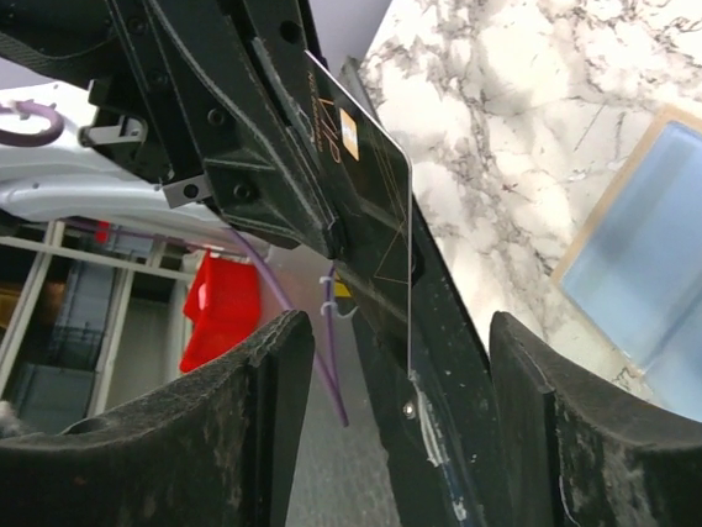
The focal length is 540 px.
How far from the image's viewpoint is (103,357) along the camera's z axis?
2642mm

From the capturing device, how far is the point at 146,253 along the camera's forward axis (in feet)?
9.57

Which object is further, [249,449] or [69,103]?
[69,103]

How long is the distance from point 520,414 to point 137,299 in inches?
119.92

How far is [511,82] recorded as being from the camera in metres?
0.35

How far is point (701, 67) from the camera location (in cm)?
22.3

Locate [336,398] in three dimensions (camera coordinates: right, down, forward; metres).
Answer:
(-0.012, 0.120, 0.485)

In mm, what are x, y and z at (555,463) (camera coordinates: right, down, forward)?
(28, 27, 69)

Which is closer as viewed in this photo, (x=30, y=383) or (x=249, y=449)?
(x=249, y=449)

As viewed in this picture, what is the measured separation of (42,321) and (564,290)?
287.6 centimetres

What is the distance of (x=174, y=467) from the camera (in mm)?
68

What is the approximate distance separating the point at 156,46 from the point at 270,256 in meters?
0.61

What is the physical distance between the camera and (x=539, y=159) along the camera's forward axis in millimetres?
312

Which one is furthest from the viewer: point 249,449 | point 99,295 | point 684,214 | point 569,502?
point 99,295

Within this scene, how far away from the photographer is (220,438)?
0.08m

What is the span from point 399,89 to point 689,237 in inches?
14.57

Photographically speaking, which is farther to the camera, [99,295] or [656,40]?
[99,295]

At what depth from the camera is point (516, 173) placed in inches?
13.02

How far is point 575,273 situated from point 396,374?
0.601 ft

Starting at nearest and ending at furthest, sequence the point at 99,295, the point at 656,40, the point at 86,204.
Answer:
1. the point at 656,40
2. the point at 86,204
3. the point at 99,295

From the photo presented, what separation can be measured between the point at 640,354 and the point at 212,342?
0.66m

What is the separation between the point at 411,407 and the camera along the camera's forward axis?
0.38 meters

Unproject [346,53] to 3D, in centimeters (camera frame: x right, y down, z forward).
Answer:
(-0.5, -26.4, 67.3)
